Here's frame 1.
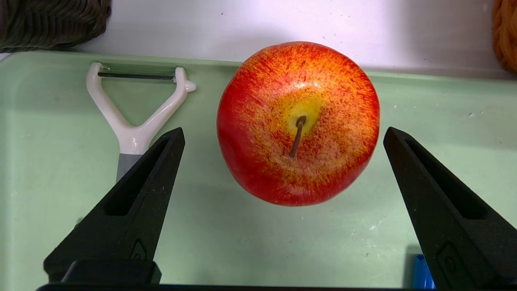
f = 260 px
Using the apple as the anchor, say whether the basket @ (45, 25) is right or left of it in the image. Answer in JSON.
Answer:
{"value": "left"}
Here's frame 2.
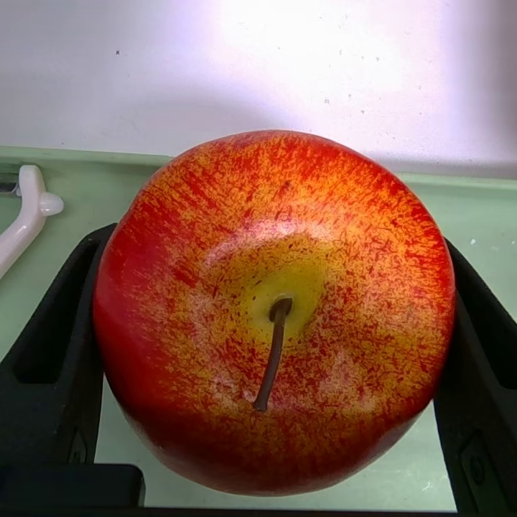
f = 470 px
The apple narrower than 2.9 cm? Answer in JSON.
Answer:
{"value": false}
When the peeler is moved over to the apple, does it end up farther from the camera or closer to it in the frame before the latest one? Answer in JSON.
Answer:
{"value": "closer"}
